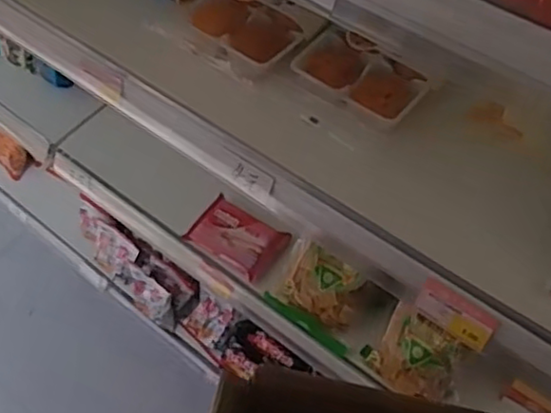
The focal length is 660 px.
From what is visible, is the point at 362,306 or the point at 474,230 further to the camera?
the point at 362,306

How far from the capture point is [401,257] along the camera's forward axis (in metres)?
0.62

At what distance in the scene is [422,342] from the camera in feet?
2.94

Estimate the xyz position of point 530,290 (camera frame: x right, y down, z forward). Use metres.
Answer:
(0.218, 0.072, 0.566)

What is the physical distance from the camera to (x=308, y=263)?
97.9cm

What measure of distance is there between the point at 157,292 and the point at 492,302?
1029 millimetres

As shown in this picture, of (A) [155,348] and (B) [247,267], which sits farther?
(A) [155,348]

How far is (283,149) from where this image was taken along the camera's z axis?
2.195 ft

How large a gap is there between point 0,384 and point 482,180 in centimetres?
147.6

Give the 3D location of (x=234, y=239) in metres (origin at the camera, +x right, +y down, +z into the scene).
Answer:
(-0.066, 0.053, 1.057)

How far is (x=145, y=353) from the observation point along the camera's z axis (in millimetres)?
1743

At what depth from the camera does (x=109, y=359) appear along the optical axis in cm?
174.1

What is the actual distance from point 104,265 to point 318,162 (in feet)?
3.58

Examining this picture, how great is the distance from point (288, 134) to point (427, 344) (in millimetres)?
389

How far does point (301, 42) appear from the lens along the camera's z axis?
0.71 meters

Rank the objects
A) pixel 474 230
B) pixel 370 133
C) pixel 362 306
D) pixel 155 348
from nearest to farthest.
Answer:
pixel 474 230
pixel 370 133
pixel 362 306
pixel 155 348

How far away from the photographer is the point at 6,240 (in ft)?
5.92

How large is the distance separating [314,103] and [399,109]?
87 mm

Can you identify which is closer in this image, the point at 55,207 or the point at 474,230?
the point at 474,230

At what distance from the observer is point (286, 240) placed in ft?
3.47

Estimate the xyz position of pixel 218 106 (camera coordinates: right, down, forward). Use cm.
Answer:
(-6.0, -10.6, 69.5)

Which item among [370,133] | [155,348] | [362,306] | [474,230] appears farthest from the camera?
[155,348]

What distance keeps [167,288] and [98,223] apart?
23.9 cm
